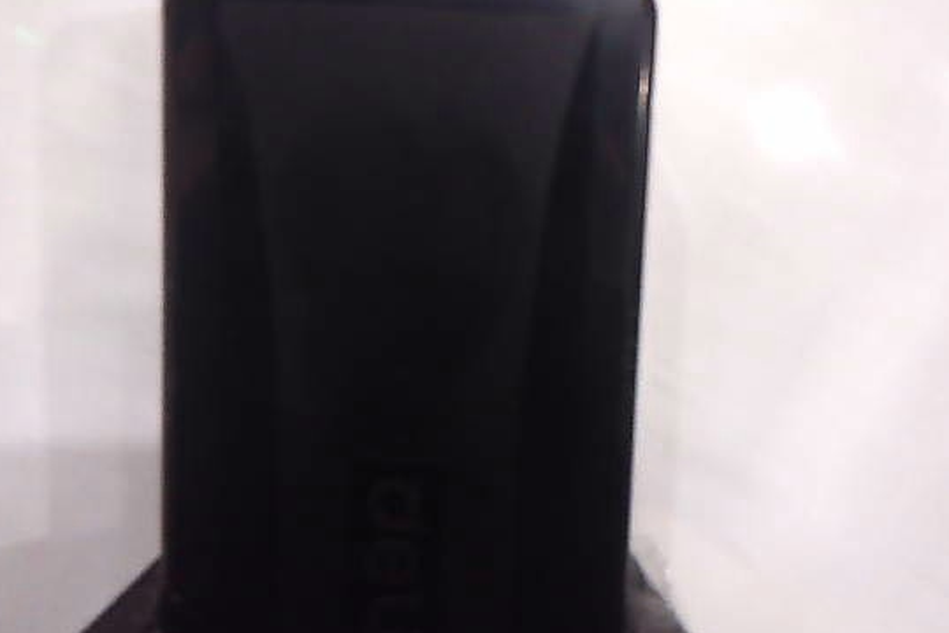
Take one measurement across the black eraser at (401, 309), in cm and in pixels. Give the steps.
True size ~ 4.9 cm
Edges: (165, 304), (636, 315)
Size in the image = sqrt((636 - 165)**2 + (315 - 304)**2) = 471 px
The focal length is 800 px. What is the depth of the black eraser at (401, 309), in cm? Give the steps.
Depth = focal length * true size / size in the image = 800 * 4.9 / 471 = 8.3 cm
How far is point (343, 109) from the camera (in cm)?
8.1
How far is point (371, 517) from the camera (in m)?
0.087
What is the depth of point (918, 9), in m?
0.114
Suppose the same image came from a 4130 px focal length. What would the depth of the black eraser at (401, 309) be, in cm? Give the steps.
Depth = focal length * true size / size in the image = 4130 * 4.9 / 471 = 43.0 cm
